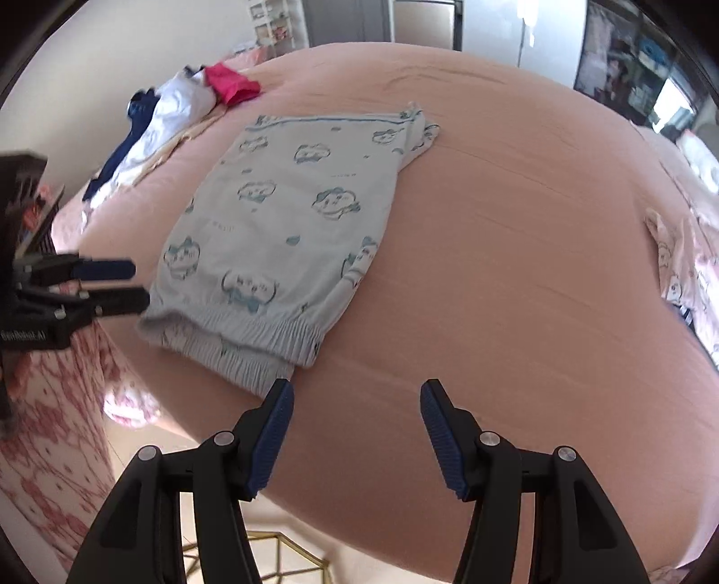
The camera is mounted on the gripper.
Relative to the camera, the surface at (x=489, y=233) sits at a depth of 19.2 centimeters.
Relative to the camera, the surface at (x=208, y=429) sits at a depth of 13.8 centimeters.
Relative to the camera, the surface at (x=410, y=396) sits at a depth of 14.1 centimeters.
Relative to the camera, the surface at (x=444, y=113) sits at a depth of 31.5 centimeters.
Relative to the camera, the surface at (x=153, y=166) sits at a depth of 32.0 centimeters.
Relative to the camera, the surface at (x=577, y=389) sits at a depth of 12.8 centimeters.
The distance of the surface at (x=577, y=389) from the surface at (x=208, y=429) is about 22.9 centimeters.
